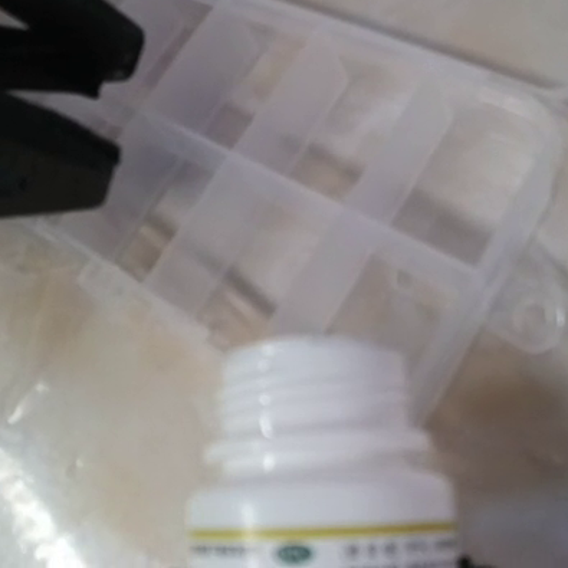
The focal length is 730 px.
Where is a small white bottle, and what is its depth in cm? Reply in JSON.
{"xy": [327, 485], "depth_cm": 7.5}
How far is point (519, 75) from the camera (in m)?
0.14
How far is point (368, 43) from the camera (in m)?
0.16
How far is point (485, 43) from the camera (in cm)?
14.9
